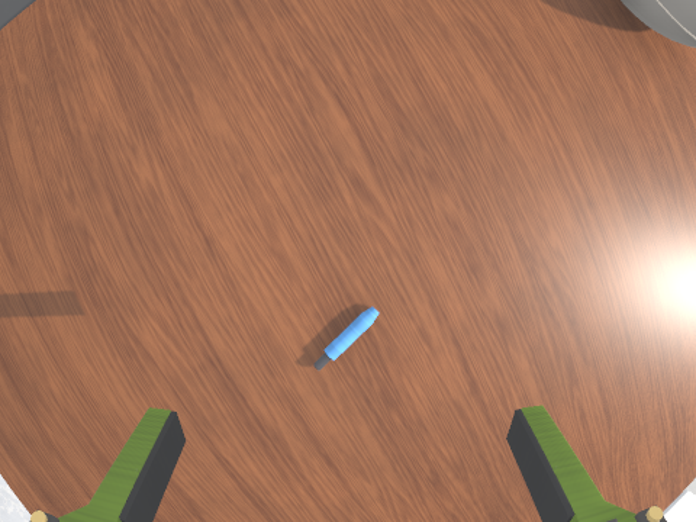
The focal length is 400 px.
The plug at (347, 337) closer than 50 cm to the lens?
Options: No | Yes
Yes
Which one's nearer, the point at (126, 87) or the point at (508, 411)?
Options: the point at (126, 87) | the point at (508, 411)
the point at (126, 87)
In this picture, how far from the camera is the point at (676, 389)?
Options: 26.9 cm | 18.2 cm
26.9 cm
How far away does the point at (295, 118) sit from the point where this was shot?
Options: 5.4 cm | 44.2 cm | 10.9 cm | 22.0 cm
22.0 cm
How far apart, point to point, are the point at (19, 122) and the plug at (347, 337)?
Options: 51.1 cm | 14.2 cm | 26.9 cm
26.9 cm
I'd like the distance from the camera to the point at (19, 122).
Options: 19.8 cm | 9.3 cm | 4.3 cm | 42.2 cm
19.8 cm
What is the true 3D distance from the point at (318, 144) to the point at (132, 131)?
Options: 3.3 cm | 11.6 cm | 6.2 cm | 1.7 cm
11.6 cm
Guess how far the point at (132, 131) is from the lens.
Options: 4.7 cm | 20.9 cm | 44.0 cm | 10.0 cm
20.9 cm
